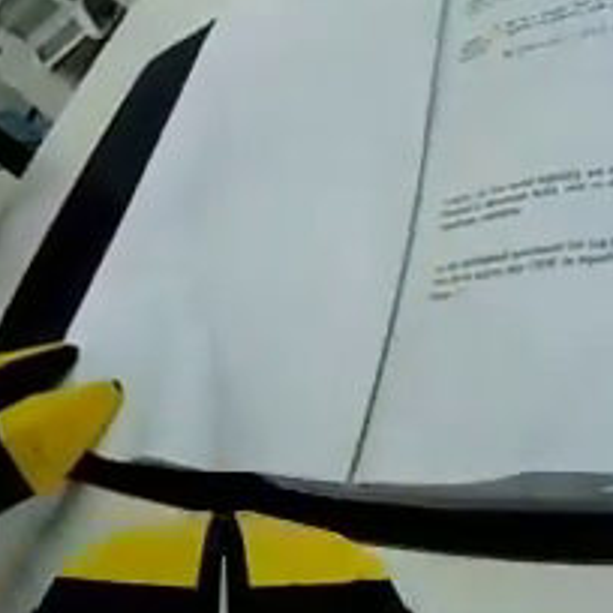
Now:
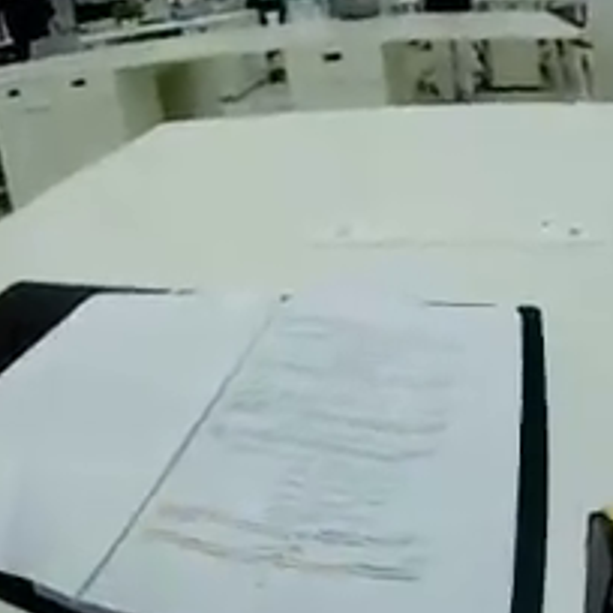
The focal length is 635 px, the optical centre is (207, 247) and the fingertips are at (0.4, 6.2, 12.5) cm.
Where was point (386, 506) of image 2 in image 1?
out of view
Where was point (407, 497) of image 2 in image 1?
out of view
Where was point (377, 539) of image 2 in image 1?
out of view
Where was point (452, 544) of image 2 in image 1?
out of view
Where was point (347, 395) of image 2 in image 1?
out of view
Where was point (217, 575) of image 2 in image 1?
out of view
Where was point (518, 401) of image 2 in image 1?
out of view
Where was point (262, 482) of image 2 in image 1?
[602, 85]
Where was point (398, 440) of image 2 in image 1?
out of view
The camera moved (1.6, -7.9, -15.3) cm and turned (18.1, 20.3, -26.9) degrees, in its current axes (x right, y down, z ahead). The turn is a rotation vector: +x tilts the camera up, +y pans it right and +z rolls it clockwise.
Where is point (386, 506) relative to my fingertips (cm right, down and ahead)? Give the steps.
Match in image 1: out of view, so can't triangulate
Estimated depth ~ 27.7 cm
Right of the camera ~ 8.5 cm
Down from the camera ~ 12.3 cm
Offset = (right, down, depth) - fingertips = (8.5, 12.3, 27.7) - (0.4, 6.2, 12.5) = (8.1, 6.1, 15.2) cm
Would the fingertips close on that exact spot? no
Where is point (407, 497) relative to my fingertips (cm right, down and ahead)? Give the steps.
Match in image 1: out of view, so can't triangulate
Estimated depth ~ 27.9 cm
Right of the camera ~ 9.6 cm
Down from the camera ~ 12.0 cm
Offset = (right, down, depth) - fingertips = (9.6, 12.0, 27.9) - (0.4, 6.2, 12.5) = (9.2, 5.8, 15.4) cm
Would the fingertips close on that exact spot? no
